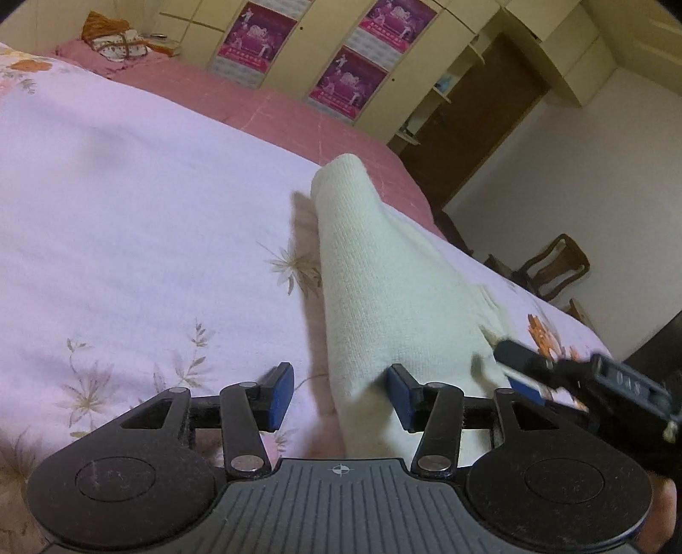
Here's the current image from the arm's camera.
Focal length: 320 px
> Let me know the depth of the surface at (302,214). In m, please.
From where the picture was taken, the surface at (302,214) is about 0.236 m away.
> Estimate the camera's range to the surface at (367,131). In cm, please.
The surface at (367,131) is at a depth of 219.1 cm.
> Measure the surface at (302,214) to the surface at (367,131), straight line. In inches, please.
Between the surface at (302,214) and the surface at (367,131), the distance is 90.5 in.
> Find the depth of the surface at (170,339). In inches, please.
The surface at (170,339) has a depth from the camera of 4.6 in.
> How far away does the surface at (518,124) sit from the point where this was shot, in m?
Measured from the camera, the surface at (518,124) is 2.603 m away.
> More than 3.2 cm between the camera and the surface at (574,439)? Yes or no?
yes
